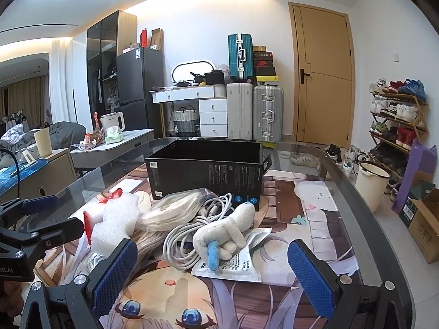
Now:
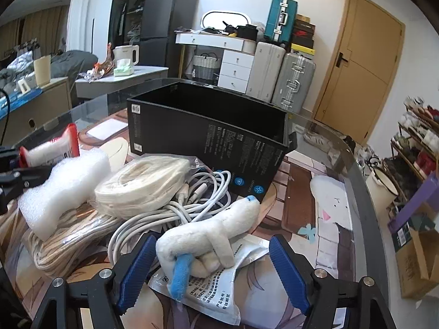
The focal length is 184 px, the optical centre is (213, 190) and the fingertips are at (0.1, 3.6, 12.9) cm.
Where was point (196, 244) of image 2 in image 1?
[219, 233]
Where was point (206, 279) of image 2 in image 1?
[230, 259]
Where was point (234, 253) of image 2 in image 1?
[246, 239]
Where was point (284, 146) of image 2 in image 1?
[260, 165]
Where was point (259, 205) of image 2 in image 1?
[254, 206]
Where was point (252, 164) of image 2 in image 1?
[244, 183]
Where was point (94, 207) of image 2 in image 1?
[143, 230]
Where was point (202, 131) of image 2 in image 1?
[205, 170]
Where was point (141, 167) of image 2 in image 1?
[169, 200]
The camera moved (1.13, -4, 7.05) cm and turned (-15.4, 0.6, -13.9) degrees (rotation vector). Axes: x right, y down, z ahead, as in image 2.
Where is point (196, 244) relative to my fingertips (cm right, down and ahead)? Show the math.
Same point in image 1: (219, 233)
Lens distortion: small
Without the rotation = (219, 233) rotated by (15.4, -0.6, 13.9) degrees = (213, 183)
Disparity in y = 183 − 244 = -61 px
Pixels from centre = 183 − 190 = -7 px
Depth = (focal length × move down − pixels from centre × move ahead) ÷ disparity = (184 × (-4) − (-7) × 7.05) ÷ (-61) = (-736 − (-49.35)) ÷ (-61) = -686.65 ÷ (-61) = 11.3 cm
Right of the camera ≈ -1.1 cm
Down from the camera ≈ 3.5 cm
From the fingertips = (right, down, depth) − fingertips = (-1.1, 3.5, 11.3) − (0.1, 3.6, 12.9) = (-1.2, -0.1, -1.6) cm
Between the fingers? yes
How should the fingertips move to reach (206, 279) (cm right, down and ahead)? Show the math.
Same point in image 1: (230, 259)
Lens distortion: small
Without the rotation = (230, 259) rotated by (15.4, -0.6, 13.9) degrees = (217, 209)
Disparity in y = 209 − 279 = -70 px
Pixels from centre = 209 − 190 = 19 px
Depth = (focal length × move down − pixels from centre × move ahead) ÷ disparity = (184 × (-4) − 19 × 7.05) ÷ (-70) = (-736 − 133.95) ÷ (-70) = -869.95 ÷ (-70) = 12.4 cm
Right of the camera ≈ -0.5 cm
Down from the camera ≈ 6.5 cm
From the fingertips = (right, down, depth) − fingertips = (-0.5, 6.5, 12.4) − (0.1, 3.6, 12.9) = (-0.6, 2.9, -0.5) cm
Between the fingers? no
